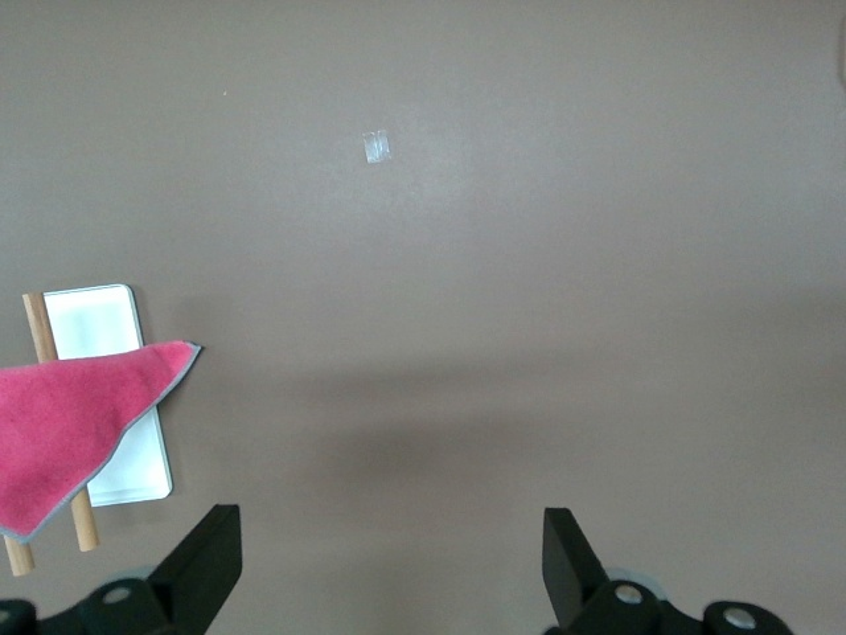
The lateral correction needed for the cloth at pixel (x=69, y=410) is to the left.
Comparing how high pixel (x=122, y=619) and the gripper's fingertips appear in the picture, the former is lower.
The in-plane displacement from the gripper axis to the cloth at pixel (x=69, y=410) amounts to 30.7 cm to the left and 4.0 cm down.
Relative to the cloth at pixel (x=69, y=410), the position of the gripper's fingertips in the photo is lower.
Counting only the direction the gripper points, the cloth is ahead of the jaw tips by 28.3 cm.
